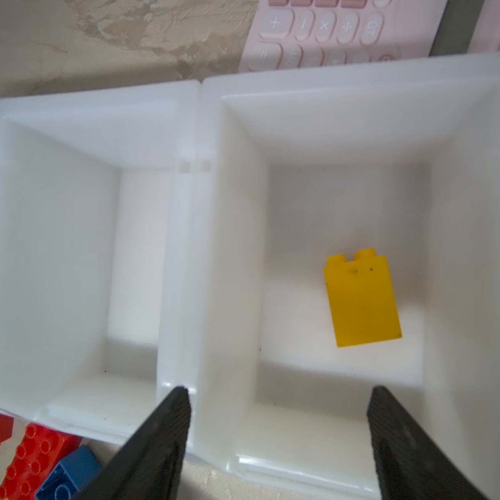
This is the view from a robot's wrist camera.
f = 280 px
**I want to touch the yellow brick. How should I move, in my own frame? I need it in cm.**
4.3 to the right, 0.1 up and 5.2 forward

